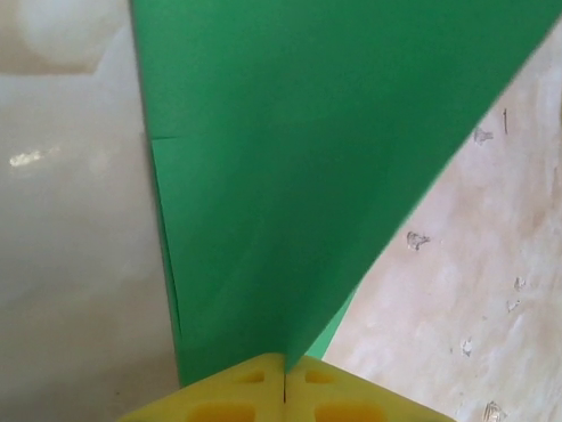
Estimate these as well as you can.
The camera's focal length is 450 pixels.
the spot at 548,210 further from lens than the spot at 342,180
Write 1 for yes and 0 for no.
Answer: 1
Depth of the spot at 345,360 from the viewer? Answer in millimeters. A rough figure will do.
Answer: 124 mm
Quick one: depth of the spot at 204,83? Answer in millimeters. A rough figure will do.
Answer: 90 mm
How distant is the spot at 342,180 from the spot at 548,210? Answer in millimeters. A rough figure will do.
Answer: 155 mm
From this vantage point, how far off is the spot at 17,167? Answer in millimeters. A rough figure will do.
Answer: 71 mm
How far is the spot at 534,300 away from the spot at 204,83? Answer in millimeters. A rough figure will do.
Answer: 185 mm
